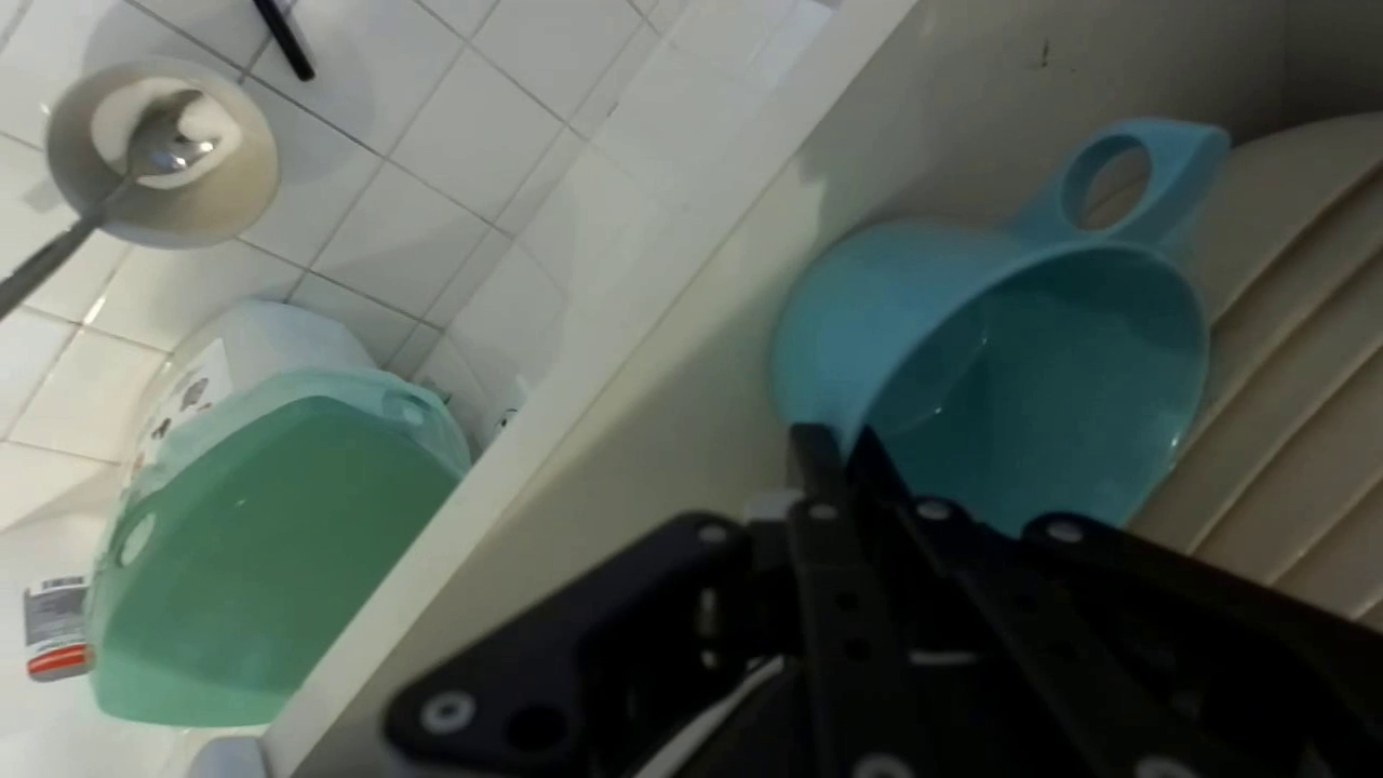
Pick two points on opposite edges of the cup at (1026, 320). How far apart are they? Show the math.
Actual size ≈ 9.6 cm
Endpoints: (789, 296), (1207, 339)
Size in the image = √((1207 - 789)² + (339 - 296)²) = 420 px
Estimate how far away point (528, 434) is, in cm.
19.9
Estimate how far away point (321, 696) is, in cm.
21.6
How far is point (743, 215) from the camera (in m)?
0.185
